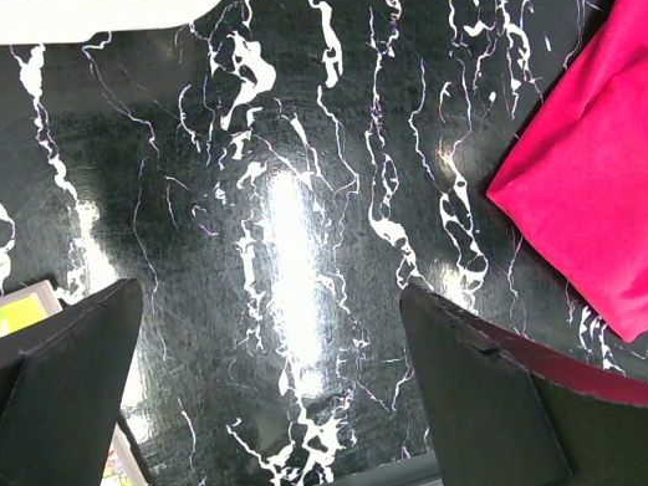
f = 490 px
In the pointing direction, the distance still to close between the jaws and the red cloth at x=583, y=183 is 17.2 centimetres.
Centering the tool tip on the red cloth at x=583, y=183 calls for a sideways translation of 22.1 centimetres right.
